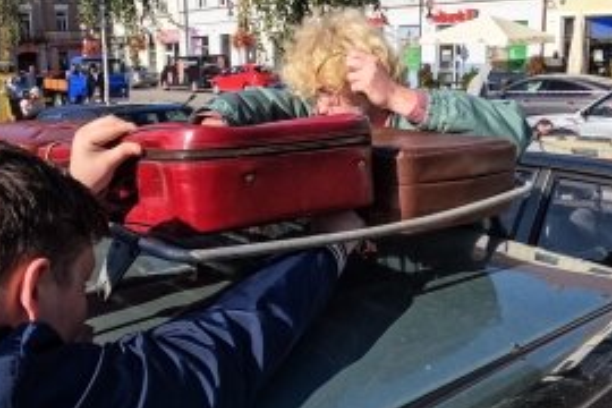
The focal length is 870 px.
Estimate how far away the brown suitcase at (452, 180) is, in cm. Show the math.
Edge pixels: (372, 173), (515, 181)
True size ≈ 32.9 cm
Apparent size = √((515 - 372)² + (181 - 173)²) = 143 px
Distance = focal length · true size / apparent size = 870 · 32.9 / 143 = 200.2 cm
